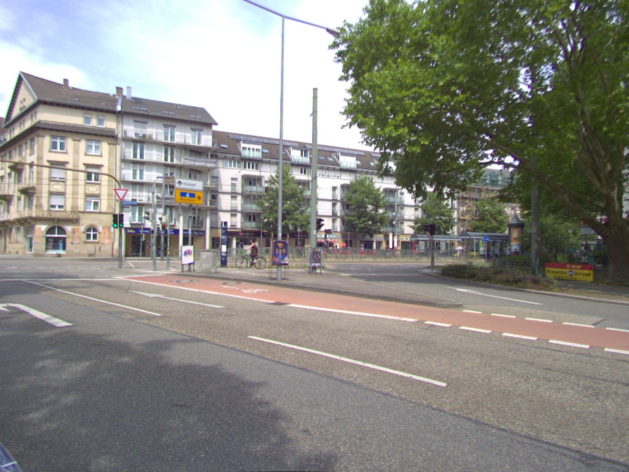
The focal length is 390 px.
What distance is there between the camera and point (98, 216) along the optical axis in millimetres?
48411

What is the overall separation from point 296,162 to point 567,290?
54.1 metres

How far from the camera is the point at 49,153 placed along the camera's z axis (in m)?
46.1

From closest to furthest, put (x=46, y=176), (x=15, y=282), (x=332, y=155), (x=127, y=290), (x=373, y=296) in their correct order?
(x=373, y=296)
(x=127, y=290)
(x=15, y=282)
(x=46, y=176)
(x=332, y=155)

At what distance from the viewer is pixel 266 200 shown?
56627 mm

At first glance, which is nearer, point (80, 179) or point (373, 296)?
point (373, 296)

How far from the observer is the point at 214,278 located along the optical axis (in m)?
16.0

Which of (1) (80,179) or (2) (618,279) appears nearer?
(2) (618,279)

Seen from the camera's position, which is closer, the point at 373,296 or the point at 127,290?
the point at 373,296

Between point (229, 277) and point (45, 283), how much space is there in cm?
665

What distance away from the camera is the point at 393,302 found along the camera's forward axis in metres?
10.8

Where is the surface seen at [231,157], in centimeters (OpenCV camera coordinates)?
(-1304, -1190, 6067)

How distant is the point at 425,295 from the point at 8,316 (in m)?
10.2

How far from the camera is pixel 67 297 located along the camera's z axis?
10085 millimetres

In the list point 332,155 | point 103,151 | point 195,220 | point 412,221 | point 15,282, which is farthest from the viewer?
point 412,221

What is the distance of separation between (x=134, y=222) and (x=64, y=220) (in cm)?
814

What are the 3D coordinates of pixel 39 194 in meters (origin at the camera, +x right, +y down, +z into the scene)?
(-33.44, -4.87, 45.49)

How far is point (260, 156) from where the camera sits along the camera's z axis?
63.3m

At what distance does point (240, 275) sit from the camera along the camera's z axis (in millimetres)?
16650

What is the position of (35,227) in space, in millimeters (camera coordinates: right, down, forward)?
(-33658, -1028, 45227)

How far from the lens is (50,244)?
152 ft

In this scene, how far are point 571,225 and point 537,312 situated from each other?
29.8m

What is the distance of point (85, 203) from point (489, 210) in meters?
70.4
